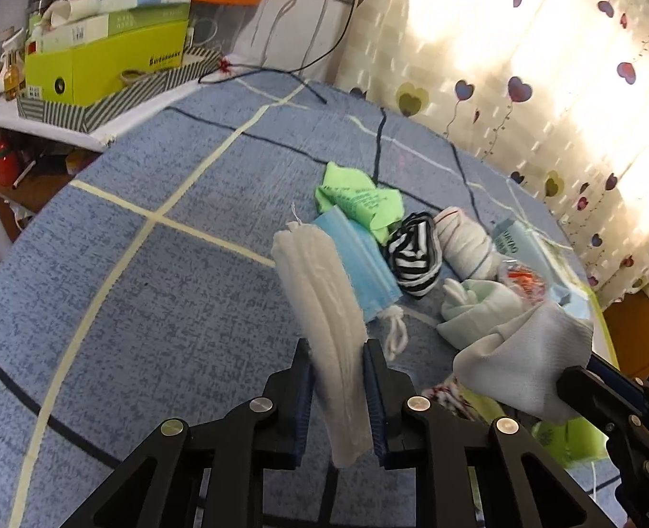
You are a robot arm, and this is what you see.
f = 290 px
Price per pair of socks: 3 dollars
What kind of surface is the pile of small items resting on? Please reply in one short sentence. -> They are lying on a blue fabric surface with crossing pale and dark lines, like a bedspread.
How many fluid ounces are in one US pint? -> 16 fluid ounces
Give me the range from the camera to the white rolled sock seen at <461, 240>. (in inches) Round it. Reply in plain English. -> Looking through the camera, the white rolled sock seen at <461, 240> is about 10 inches away.
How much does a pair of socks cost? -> 3 dollars
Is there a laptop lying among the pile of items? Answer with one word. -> No
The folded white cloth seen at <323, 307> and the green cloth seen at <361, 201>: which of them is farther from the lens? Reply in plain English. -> Of the folded white cloth seen at <323, 307> and the green cloth seen at <361, 201>, the camera is farther from the green cloth.
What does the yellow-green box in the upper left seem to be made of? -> Cardboard
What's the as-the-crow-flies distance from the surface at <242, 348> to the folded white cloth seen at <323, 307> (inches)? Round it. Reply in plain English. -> Measured in 3D, the distance from the surface at <242, 348> to the folded white cloth seen at <323, 307> is 3 inches.
